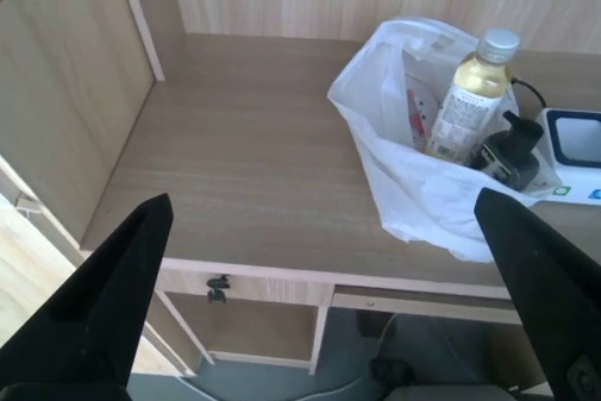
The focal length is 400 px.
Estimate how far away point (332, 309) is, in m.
1.178
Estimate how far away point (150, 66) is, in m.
0.641
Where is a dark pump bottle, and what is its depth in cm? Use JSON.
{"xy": [504, 158], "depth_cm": 44.2}
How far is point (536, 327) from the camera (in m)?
0.099
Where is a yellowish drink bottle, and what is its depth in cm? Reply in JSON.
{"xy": [480, 85], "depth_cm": 45.3}
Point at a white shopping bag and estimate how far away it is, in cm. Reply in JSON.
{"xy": [424, 188], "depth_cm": 44.4}
